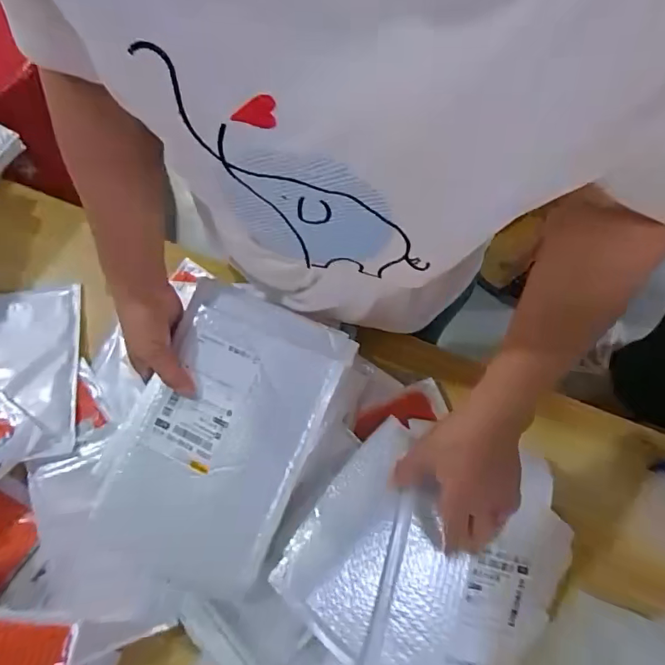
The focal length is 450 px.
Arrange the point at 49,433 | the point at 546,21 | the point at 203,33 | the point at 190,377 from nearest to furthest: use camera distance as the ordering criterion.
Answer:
1. the point at 546,21
2. the point at 203,33
3. the point at 190,377
4. the point at 49,433

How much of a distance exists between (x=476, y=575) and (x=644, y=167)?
0.39 meters

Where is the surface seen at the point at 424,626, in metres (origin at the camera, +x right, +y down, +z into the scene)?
(0.087, 0.278, 0.421)

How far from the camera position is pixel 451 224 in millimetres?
264

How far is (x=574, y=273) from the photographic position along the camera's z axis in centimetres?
36.4

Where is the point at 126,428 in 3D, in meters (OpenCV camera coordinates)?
(-0.213, 0.099, 0.459)

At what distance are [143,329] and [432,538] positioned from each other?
348 mm

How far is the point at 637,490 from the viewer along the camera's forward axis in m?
0.53

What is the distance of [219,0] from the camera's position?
175 mm

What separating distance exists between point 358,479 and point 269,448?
0.10 metres

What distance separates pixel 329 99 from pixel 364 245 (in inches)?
4.03

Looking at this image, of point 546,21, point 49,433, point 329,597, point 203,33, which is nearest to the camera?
point 546,21

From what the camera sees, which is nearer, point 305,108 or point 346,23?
point 346,23

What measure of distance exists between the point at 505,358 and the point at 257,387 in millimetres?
238

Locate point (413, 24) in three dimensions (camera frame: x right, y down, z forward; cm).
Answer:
(3.1, -11.7, 17.0)

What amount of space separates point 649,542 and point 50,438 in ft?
2.34

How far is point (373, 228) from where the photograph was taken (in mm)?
263

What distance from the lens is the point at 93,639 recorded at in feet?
1.47

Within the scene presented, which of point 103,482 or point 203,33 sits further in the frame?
point 103,482

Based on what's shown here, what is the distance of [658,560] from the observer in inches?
19.93

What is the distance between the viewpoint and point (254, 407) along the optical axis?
449 mm

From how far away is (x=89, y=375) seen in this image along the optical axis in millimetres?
567

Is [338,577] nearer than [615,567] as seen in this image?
Yes
